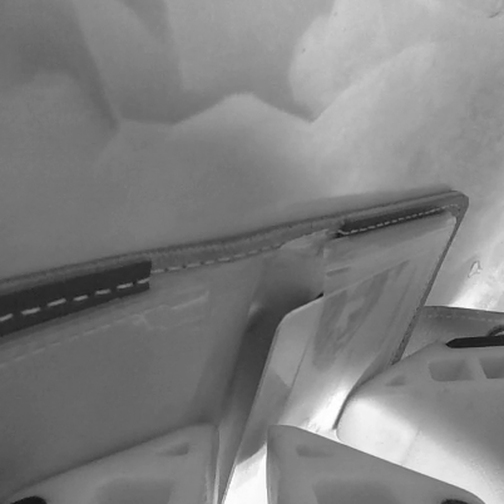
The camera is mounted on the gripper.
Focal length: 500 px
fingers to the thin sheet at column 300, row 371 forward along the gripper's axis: 0.007 metres
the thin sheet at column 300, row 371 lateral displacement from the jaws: 0.011 metres right
